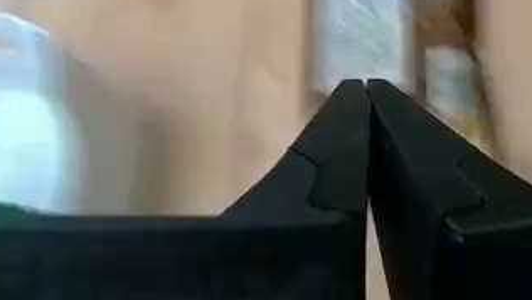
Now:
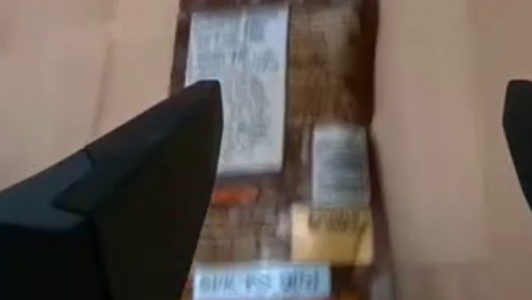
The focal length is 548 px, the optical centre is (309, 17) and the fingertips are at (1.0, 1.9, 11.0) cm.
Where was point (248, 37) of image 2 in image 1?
out of view
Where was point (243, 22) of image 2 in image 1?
out of view
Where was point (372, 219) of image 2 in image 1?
[481, 121]
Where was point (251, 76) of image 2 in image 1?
[372, 13]
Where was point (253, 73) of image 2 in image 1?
[373, 10]
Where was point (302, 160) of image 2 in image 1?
[418, 75]
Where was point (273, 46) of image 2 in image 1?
out of view
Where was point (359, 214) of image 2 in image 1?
[469, 116]
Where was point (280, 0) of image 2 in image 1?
out of view
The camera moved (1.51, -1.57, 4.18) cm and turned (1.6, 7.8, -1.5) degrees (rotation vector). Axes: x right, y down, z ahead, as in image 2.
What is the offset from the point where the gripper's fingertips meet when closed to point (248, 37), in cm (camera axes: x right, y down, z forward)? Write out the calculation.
Match in image 1: out of view, so can't triangulate
Depth by eye ≈ 20.1 cm
Right of the camera = (x - centre x) · depth / focal length = (248 - 309) · 20.1 / 548 = -2.2 cm
Down from the camera = (y - centre y) · depth / focal length = (37 - 17) · 20.1 / 548 = 0.7 cm
Offset = (right, down, depth) - fingertips = (-2.2, 0.7, 20.1) - (1.0, 1.9, 11.0) = (-3.2, -1.2, 9.1) cm
Between the fingers? no
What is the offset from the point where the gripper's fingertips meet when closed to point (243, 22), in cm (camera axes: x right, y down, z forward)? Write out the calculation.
Match in image 1: out of view, so can't triangulate
Depth by eye ≈ 20.5 cm
Right of the camera = (x - centre x) · depth / focal length = (243 - 309) · 20.5 / 548 = -2.5 cm
Down from the camera = (y - centre y) · depth / focal length = (22 - 17) · 20.5 / 548 = 0.2 cm
Offset = (right, down, depth) - fingertips = (-2.5, 0.2, 20.5) - (1.0, 1.9, 11.0) = (-3.5, -1.7, 9.5) cm
Between the fingers? no
